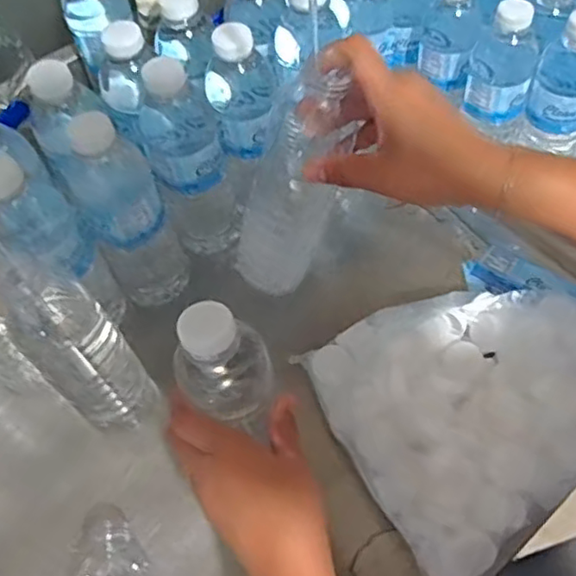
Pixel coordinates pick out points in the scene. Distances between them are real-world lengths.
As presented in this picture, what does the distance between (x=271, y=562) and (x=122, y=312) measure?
292 mm

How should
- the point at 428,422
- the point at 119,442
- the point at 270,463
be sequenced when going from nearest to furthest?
1. the point at 270,463
2. the point at 428,422
3. the point at 119,442

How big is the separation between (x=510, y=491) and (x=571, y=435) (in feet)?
0.195

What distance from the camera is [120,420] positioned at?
53.9cm

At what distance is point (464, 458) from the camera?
0.436 metres

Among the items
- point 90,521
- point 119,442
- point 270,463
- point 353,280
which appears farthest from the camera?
point 353,280

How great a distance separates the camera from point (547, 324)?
48.2cm

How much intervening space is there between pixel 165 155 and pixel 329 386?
229 mm

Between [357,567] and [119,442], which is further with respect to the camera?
[119,442]

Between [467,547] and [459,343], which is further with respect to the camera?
[459,343]

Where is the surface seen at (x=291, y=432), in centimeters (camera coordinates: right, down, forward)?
(0.2, 9.6, 41.7)

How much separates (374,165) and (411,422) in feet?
0.617

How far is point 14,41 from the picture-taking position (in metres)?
0.560

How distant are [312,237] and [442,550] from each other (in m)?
0.305

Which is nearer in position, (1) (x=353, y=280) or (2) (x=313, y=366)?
(2) (x=313, y=366)

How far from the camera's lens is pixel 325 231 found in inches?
24.07

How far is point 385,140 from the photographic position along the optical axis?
0.383 metres

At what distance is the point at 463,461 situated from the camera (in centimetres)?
43.6

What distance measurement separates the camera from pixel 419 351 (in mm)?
466

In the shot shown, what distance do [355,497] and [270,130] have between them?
1.030 ft

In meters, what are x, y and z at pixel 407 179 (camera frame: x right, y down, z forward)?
(0.074, -0.067, 0.386)

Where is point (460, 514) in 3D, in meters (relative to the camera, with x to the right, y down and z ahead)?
(0.121, 0.159, 0.437)

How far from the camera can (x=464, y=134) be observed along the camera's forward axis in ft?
1.236
